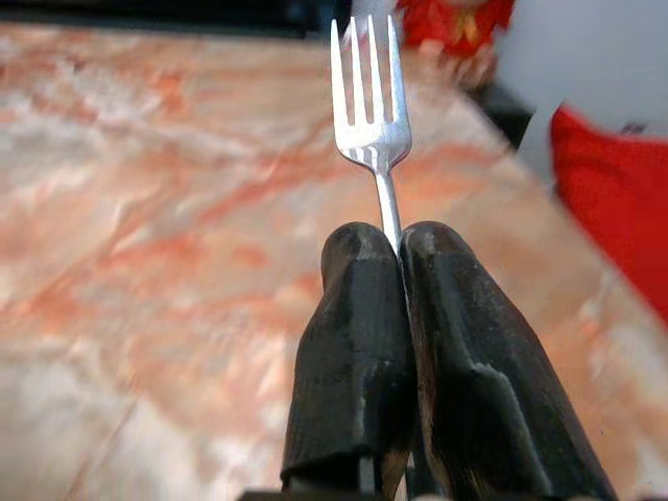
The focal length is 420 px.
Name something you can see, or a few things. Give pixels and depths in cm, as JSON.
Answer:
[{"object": "fork", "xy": [375, 138], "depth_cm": 12.3}]

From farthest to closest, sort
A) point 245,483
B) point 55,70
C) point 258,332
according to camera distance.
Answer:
point 55,70 → point 258,332 → point 245,483

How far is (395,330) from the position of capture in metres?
0.07

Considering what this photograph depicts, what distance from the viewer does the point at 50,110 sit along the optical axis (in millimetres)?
410

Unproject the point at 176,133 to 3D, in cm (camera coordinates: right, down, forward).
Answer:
(-14.7, -10.7, 39.5)

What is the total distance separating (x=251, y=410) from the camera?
0.20 meters

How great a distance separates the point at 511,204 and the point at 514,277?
0.10 metres

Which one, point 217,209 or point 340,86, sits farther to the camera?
point 217,209

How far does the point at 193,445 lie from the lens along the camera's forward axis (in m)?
0.18

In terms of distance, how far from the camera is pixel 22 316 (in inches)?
8.90

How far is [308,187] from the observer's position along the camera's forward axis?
345 mm

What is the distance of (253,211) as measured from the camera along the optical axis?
0.32 metres

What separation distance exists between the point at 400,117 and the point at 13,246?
26.6cm

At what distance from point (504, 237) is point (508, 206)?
4.8 cm

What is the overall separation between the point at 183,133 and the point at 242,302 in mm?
222

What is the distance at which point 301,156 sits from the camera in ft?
1.25

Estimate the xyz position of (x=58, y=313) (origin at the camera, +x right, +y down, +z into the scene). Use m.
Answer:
(-0.151, 0.037, 0.230)

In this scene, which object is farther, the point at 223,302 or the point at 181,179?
the point at 181,179
